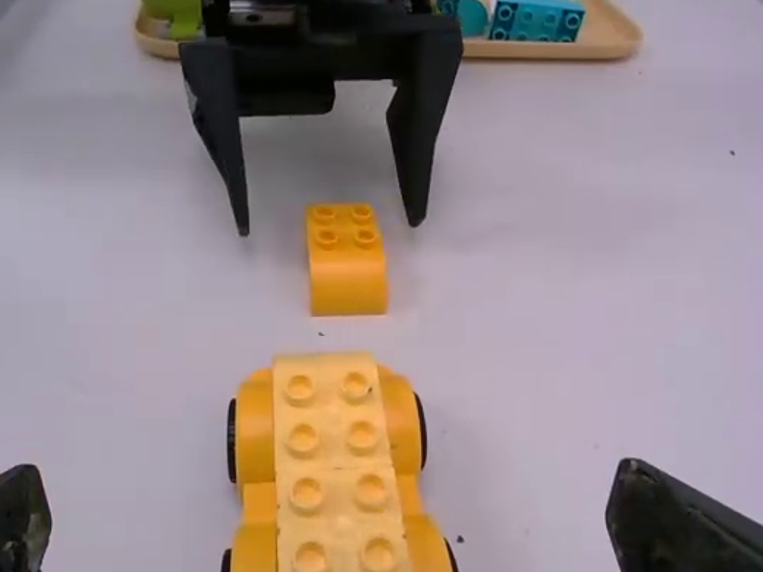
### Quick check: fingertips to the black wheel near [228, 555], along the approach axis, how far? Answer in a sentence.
It's 0.04 m.

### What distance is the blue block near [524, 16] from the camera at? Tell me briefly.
Depth: 0.41 m.

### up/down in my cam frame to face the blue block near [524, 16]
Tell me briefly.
Needs to go up.

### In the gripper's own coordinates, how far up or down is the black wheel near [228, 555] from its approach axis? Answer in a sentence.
Move 0.06 m down.

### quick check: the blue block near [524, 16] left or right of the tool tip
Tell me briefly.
right

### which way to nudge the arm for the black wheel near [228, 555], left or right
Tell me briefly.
Left.

